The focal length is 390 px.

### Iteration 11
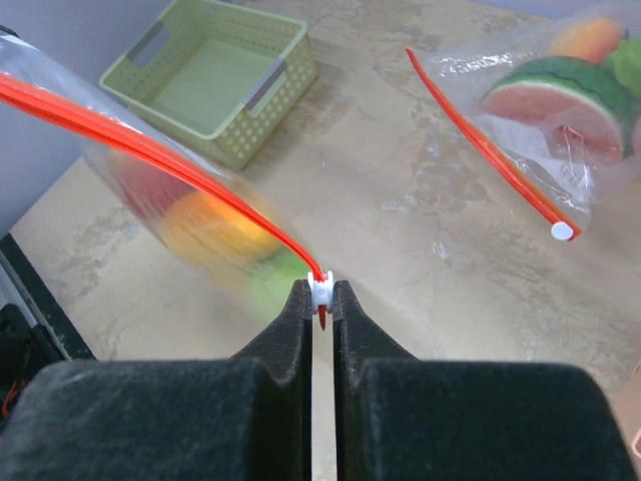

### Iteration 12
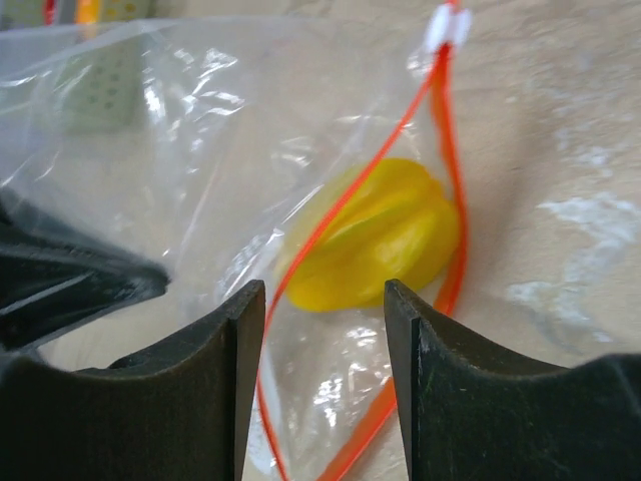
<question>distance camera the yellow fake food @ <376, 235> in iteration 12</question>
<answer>6.3 inches.</answer>
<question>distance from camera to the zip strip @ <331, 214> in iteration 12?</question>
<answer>6.6 inches.</answer>
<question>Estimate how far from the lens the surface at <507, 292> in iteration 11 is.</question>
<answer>15.1 inches.</answer>
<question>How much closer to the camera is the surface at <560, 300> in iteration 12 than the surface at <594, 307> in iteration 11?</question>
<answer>8.1 inches.</answer>
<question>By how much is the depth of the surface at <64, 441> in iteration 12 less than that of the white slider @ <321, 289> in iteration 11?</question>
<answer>3.6 inches.</answer>
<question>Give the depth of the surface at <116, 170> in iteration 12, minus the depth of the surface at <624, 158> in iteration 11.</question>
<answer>2.4 inches.</answer>
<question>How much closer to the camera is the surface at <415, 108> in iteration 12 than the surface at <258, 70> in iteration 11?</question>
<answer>17.0 inches.</answer>
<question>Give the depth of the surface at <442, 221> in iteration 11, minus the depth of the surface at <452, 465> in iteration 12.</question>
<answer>14.1 inches.</answer>
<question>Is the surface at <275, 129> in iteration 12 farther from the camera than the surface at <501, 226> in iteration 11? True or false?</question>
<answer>False.</answer>
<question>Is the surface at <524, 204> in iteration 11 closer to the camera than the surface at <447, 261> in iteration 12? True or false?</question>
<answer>False.</answer>
